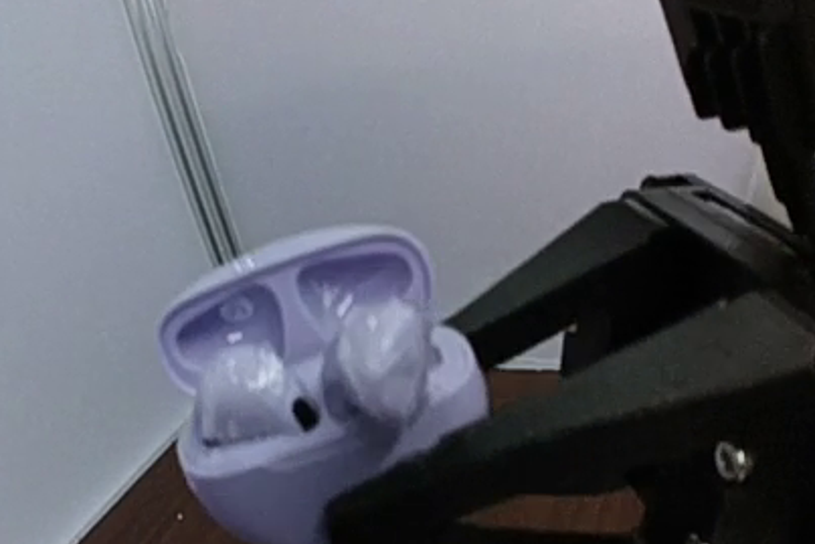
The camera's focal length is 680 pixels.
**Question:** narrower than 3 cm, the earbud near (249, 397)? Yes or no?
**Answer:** yes

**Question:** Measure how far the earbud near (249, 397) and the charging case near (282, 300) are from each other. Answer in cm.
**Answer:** about 1.8 cm

